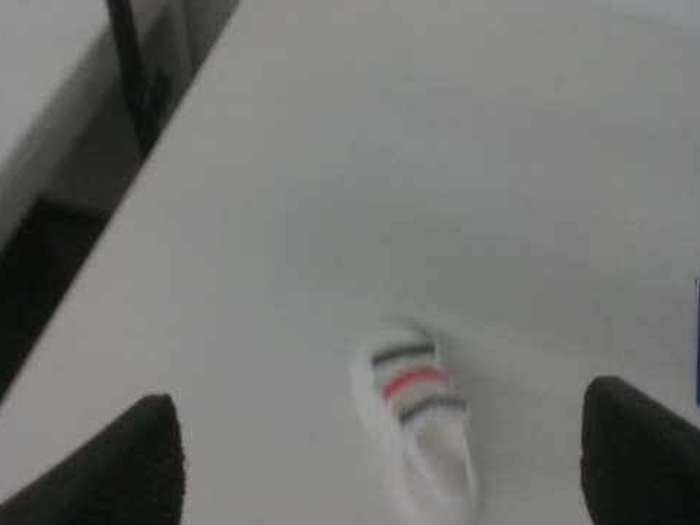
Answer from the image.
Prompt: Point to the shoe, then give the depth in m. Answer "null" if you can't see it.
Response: (x=419, y=417), 0.342 m

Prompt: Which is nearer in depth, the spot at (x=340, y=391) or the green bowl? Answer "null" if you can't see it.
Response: null

